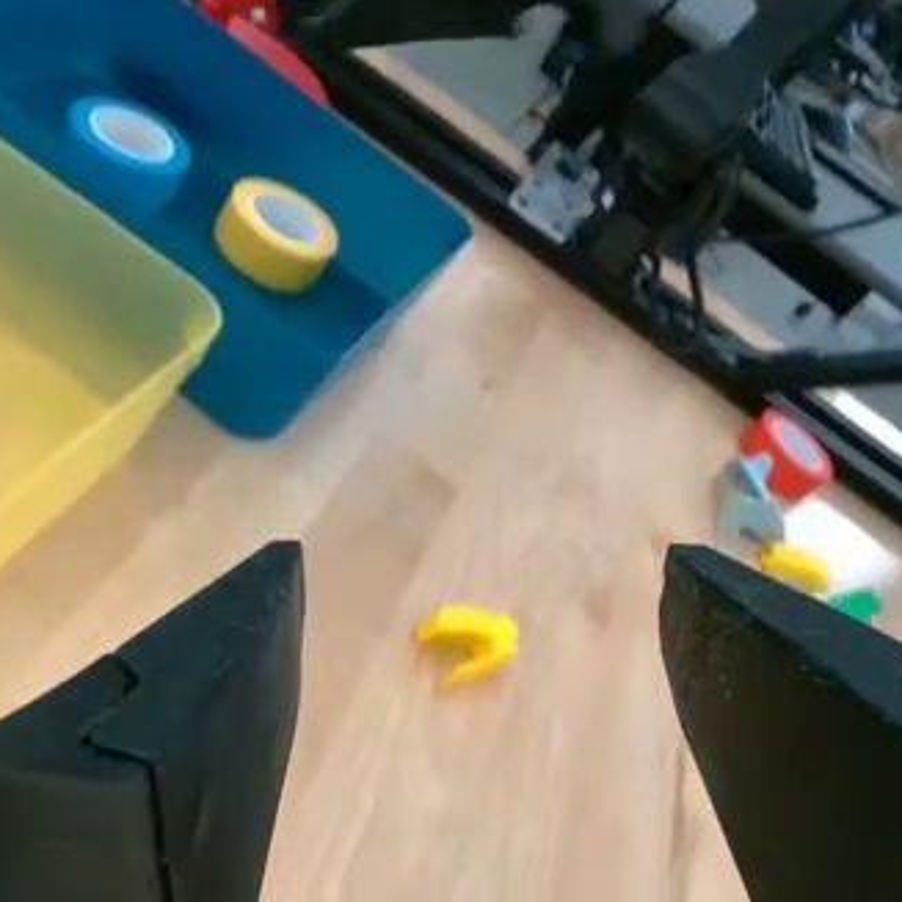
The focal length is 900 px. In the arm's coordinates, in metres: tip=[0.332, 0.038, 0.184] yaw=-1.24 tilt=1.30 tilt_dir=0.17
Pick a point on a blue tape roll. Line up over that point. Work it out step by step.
Blue tape roll: pixel (131, 144)
Where the gripper would land: below the picture
Offset right in the picture ~ -0.081 m
Offset up in the picture ~ 0.351 m
Picture right, in the arm's axes = (cos(yaw), sin(yaw)) = (cos(-1.24), sin(-1.24)) = (0.325, -0.946)
Picture up, in the arm's axes = (-sin(yaw), cos(yaw)) = (0.946, 0.325)
Move = offset right * picture right + offset up * picture up = -0.081 * (0.325, -0.946) + 0.351 * (0.946, 0.325) = (0.306, 0.191) m
New position = tip + move = (0.332, 0.038) + (0.306, 0.191) = (0.638, 0.229) m
Distance to move = sqrt(0.306**2 + 0.191**2) = 0.361 m
Already lined up (within 0.02 m)? 0.361 >= 0.02, so no
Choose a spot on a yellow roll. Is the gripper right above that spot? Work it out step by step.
Yellow roll: pixel (271, 227)
Where the gripper would land: below the picture
Offset right in the picture ~ -0.004 m
Offset up in the picture ~ 0.343 m
Picture right, in the arm's axes = (cos(yaw), sin(yaw)) = (cos(-1.24), sin(-1.24)) = (0.325, -0.946)
Picture up, in the arm's axes = (-sin(yaw), cos(yaw)) = (0.946, 0.325)
Move = offset right * picture right + offset up * picture up = -0.004 * (0.325, -0.946) + 0.343 * (0.946, 0.325) = (0.323, 0.115) m
New position = tip + move = (0.332, 0.038) + (0.323, 0.115) = (0.655, 0.153) m
Distance to move = sqrt(0.323**2 + 0.115**2) = 0.343 m
Lined up (within 0.02 m)? 0.343 >= 0.02, so no
